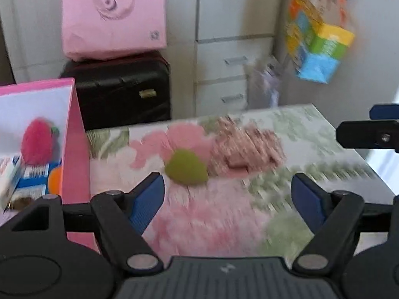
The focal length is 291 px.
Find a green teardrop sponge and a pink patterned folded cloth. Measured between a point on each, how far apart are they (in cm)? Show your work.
Green teardrop sponge: pixel (185, 168), depth ≈ 33.5 cm
Pink patterned folded cloth: pixel (247, 149), depth ≈ 34.3 cm
Difference in the image plane ≈ 7.6 cm
Depth difference = 34.3 - 33.5 = 0.8 cm
Distance = √(difference in the image plane² + depth difference²) = √(7.6² + 0.8²) = 7.6 cm
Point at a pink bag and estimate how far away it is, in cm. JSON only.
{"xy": [114, 11], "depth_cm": 77.9}
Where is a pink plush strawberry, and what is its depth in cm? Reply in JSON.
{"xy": [37, 140], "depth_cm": 30.3}
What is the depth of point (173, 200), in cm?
32.6
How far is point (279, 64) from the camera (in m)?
1.217
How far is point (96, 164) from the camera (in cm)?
35.3
